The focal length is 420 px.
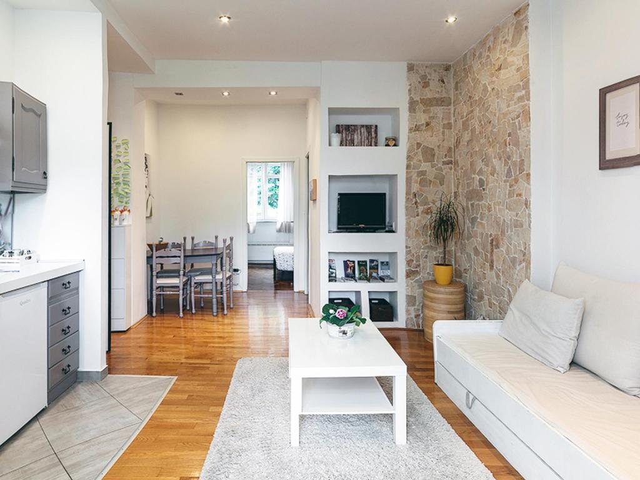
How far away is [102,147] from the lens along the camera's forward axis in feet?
10.7

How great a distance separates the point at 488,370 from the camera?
2381 millimetres

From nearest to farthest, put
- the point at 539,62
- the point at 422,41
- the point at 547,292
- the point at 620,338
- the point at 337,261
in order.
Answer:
the point at 620,338, the point at 547,292, the point at 539,62, the point at 422,41, the point at 337,261

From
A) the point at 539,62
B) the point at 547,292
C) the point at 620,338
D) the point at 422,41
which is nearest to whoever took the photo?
the point at 620,338

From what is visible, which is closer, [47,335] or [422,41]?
[47,335]

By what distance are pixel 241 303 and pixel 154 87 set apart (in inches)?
121

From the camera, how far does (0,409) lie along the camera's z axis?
2.21 meters

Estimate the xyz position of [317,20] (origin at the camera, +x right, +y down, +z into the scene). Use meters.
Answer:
(-0.02, -1.87, 3.59)

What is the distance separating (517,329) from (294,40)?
318 cm

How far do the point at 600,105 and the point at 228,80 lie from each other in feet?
11.5

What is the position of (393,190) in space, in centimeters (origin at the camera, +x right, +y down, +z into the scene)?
(84, -57, 483)

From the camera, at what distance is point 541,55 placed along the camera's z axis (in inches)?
126

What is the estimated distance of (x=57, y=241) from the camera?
320cm

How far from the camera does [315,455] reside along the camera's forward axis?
85.6 inches

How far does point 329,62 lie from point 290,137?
8.27ft

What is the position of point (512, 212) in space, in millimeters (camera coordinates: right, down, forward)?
(1593, -230, 3482)

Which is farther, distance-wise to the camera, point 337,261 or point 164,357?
point 337,261

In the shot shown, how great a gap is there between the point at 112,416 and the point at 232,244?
4505 millimetres

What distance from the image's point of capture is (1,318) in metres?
2.23

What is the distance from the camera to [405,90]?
462cm

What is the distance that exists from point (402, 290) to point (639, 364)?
107 inches

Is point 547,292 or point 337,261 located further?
point 337,261

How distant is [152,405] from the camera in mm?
2793
